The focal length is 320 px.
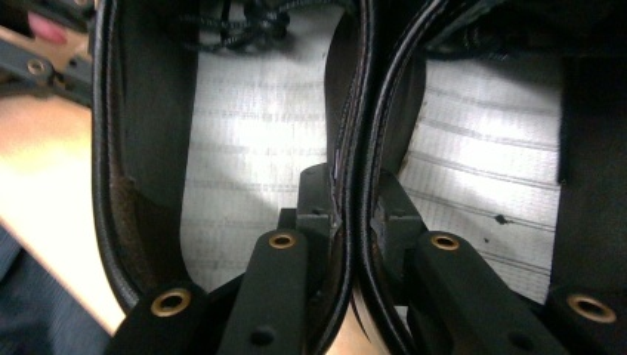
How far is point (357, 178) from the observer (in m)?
0.083

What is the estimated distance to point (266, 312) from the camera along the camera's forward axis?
0.176ft

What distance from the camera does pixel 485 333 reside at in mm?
49

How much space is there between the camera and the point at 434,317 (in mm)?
62

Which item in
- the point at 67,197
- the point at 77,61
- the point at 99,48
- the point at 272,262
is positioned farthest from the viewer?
the point at 67,197

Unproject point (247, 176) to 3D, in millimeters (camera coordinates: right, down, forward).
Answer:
(-33, 0, 161)

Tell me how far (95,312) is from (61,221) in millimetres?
56

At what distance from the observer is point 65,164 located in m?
0.186

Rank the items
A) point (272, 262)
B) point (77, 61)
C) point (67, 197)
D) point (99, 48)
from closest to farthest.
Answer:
1. point (272, 262)
2. point (99, 48)
3. point (77, 61)
4. point (67, 197)

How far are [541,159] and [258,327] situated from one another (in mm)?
143

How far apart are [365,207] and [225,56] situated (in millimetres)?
127

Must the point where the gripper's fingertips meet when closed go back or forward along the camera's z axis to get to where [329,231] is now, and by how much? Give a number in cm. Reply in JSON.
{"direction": "back", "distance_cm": 3.4}

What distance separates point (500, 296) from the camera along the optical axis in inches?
2.20

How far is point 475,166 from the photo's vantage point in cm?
14.3

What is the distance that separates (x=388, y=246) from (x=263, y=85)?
117 millimetres

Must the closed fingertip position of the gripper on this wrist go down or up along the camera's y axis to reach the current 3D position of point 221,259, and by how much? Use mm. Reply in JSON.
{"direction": "down", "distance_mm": 32}

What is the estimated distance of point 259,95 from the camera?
0.545ft

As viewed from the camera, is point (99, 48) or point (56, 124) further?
point (56, 124)

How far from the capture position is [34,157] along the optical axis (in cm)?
18.9

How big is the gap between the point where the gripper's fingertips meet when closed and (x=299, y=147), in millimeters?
55

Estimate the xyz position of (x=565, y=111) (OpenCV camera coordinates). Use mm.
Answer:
(109, -28, 138)

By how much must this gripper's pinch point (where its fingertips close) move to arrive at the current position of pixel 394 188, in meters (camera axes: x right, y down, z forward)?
(0.014, -0.003, -0.022)

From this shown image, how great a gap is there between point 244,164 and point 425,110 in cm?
9.2

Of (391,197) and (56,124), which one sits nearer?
(391,197)

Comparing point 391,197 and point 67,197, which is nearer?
point 391,197

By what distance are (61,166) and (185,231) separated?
9.9 centimetres

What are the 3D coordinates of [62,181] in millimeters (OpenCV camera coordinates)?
(-145, 2, 184)
